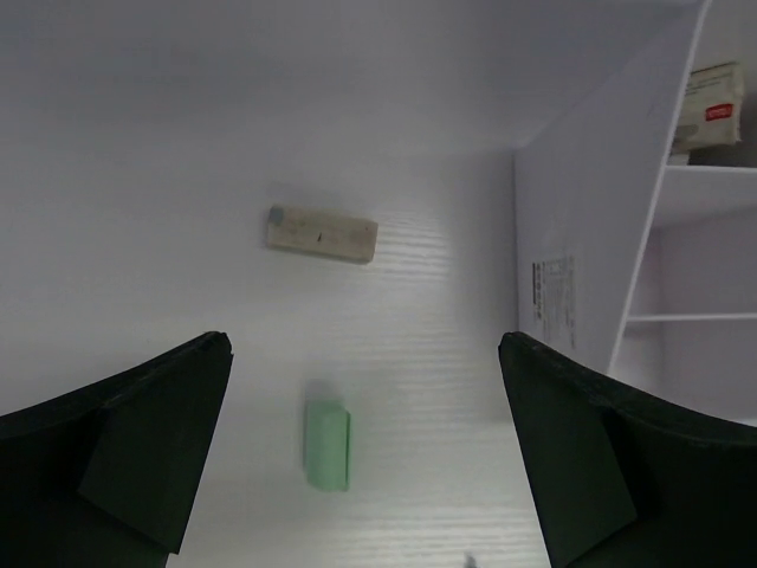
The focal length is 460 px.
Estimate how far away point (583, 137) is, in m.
0.190
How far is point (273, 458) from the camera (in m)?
0.232
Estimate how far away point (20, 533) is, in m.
0.068
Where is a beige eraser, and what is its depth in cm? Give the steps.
Position in the image: (314, 231)
Edges: (268, 223), (375, 242)
Apparent size = sqrt((375 - 268)**2 + (242 - 223)**2) = 109 px
Physical size ~ 5.4 cm
Depth = focal length * physical size / apparent size = 460 * 5.4 / 109 = 22.8 cm
